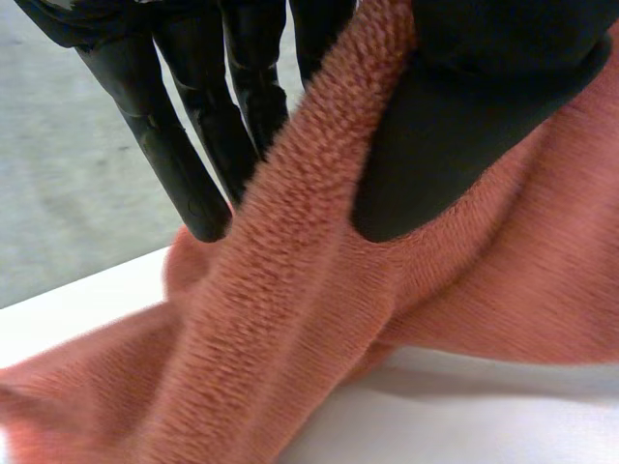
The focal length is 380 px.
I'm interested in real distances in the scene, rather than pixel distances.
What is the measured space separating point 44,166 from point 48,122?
0.199ft

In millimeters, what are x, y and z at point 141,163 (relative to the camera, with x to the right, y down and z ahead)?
(-268, -114, 601)

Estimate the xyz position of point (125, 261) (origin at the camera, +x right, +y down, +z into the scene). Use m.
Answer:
(-0.290, 0.041, 0.591)

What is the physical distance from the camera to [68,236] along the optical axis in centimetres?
53.6

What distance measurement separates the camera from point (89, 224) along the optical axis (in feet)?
1.816

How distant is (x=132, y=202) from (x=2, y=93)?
0.675 feet

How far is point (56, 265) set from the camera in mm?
527

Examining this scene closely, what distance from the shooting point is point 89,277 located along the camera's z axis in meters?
0.548

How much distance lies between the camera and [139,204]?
0.603 metres

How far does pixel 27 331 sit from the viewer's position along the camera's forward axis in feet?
1.341

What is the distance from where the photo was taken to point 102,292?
1.610ft

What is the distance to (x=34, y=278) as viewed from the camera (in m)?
0.510

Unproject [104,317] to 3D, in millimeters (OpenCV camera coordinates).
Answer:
(-229, 92, 421)

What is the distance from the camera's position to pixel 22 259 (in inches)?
19.67

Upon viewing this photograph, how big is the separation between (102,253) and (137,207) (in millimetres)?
89

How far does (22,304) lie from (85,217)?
0.138 meters

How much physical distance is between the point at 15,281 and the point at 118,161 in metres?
0.214

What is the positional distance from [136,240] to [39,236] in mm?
131
